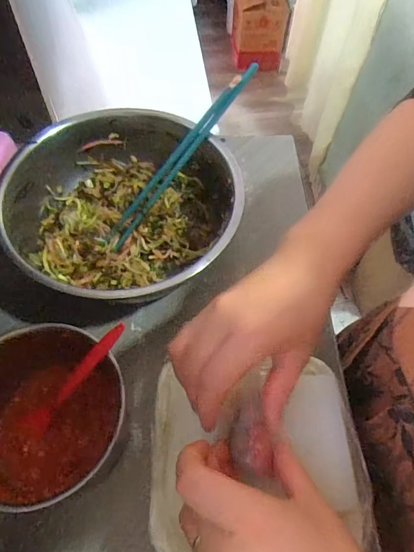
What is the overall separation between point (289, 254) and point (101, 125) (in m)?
0.27

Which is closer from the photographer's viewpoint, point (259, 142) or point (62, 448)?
point (62, 448)

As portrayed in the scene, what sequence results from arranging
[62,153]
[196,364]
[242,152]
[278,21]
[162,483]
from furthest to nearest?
[278,21], [242,152], [62,153], [162,483], [196,364]

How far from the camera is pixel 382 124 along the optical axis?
1.024 ft

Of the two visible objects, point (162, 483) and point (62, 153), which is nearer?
point (162, 483)

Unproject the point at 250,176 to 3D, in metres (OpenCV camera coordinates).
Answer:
(0.053, -0.123, 0.485)

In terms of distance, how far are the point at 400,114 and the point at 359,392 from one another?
0.25 metres

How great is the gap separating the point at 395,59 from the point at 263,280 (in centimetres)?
109.5

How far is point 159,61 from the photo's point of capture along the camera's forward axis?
155.6 centimetres

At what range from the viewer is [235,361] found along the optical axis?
8.97 inches

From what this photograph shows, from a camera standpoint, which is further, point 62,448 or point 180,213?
point 180,213

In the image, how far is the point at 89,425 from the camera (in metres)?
0.31

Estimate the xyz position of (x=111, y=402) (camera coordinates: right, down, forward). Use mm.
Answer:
(-77, 102, 316)

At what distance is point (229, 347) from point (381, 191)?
0.549ft

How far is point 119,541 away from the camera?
0.29m

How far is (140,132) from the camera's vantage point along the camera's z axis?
1.401 ft

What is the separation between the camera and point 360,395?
38.0 centimetres

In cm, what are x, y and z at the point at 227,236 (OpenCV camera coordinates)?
(1.7, -3.4, 33.9)

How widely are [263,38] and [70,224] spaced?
208.8 centimetres

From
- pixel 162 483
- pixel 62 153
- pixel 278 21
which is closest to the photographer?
pixel 162 483

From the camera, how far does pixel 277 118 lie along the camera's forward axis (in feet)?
6.55

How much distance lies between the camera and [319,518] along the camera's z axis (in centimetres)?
20.5

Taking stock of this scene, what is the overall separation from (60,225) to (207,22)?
7.216 ft
